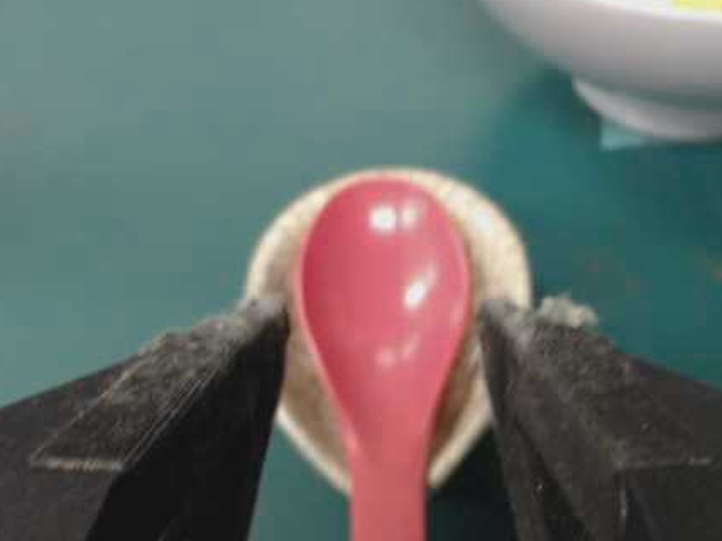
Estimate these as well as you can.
- Out of the bowl at pixel x=680, y=54 and the spot at x=205, y=83, which one is the farther away?
A. the bowl at pixel x=680, y=54
B. the spot at x=205, y=83
- B
- Does the gap between the lens and the spoon at pixel x=384, y=291 exceed 0.38 m?
A. Yes
B. No
- B
- the depth at the spot at x=496, y=151?
A. 1.53 m
B. 0.53 m
C. 0.90 m
D. 0.31 m
- D
- Tell me the depth offset from the spot at x=137, y=264 to the spot at x=191, y=56.
A. 0.07 m
B. 0.12 m
- A
- Hey, which is nearer the camera, the spot at x=154, y=168 or the spot at x=607, y=58?
A. the spot at x=607, y=58
B. the spot at x=154, y=168
- A
- how far is the bowl at pixel x=680, y=54 from the spoon at pixel x=384, y=291 in real life
A. 0.12 m
B. 0.06 m
C. 0.08 m
- C
